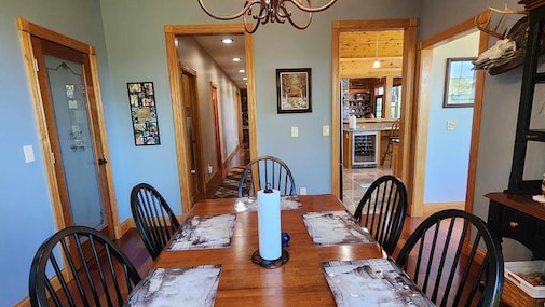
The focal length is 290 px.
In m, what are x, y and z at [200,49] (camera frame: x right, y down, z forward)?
(-1.22, -1.75, 4.98)

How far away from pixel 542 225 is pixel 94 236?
211cm

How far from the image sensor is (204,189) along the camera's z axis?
15.8ft

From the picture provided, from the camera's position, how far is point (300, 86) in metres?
3.27

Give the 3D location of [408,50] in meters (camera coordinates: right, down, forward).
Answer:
(1.51, -1.14, 3.25)

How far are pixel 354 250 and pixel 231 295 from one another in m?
0.56

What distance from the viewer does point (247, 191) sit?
3860 millimetres

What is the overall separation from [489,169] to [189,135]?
368 centimetres

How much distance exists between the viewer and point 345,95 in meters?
8.42

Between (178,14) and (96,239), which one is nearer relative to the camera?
(96,239)

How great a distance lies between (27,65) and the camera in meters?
2.11

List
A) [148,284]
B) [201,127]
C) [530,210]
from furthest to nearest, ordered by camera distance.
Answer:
[201,127]
[530,210]
[148,284]

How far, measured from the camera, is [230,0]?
312cm

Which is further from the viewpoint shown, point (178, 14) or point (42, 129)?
point (178, 14)

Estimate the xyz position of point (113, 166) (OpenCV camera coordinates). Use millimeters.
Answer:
(-1752, 148, 3210)

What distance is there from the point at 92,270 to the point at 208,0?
9.31 feet

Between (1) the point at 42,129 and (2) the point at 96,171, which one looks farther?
(2) the point at 96,171

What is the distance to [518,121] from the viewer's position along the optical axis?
1.74 meters

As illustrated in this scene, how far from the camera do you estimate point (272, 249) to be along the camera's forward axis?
3.65ft

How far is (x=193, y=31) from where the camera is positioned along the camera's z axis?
3.15 m

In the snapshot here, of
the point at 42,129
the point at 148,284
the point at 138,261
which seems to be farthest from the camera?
the point at 138,261

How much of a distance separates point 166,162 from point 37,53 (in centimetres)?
152

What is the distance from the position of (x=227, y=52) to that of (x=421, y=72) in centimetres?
360
